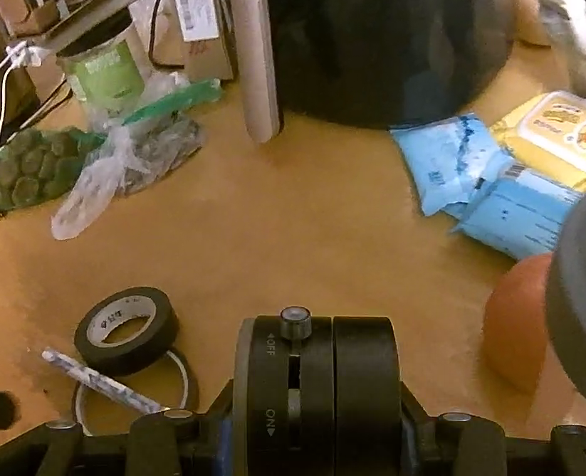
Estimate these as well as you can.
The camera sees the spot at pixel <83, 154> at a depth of fifty-two centimetres.
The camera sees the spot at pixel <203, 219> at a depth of forty-four centimetres.
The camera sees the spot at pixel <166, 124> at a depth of fifty-three centimetres.
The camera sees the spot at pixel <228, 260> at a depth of forty centimetres.
